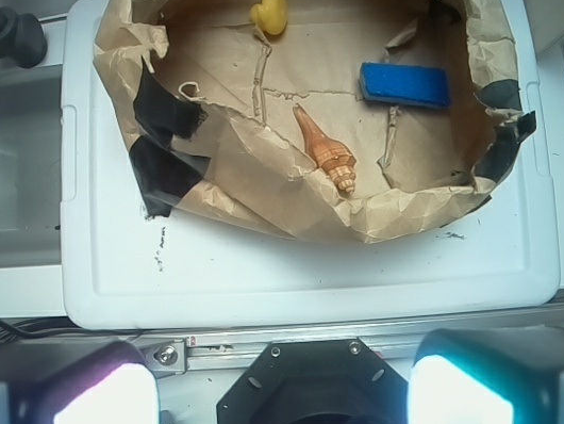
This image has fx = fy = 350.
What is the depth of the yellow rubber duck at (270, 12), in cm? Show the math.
Physical size ≈ 3.1 cm
Opposite edges: (250, 12), (286, 12)
Size in pixels = 286 − 250 = 36 px
Distance = focal length × physical size / size in pixels = 350 × 3.1 / 36 = 30.1 cm
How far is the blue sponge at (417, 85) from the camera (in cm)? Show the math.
Physical size ≈ 7.2 cm
Opposite edges: (360, 80), (448, 89)
Size in pixels = √((448 − 360)² + (89 − 80)²) = 88 px
Distance = focal length × physical size / size in pixels = 350 × 7.2 / 88 = 28.6 cm
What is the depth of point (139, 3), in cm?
20.4
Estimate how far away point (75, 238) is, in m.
0.317
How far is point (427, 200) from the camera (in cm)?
19.1
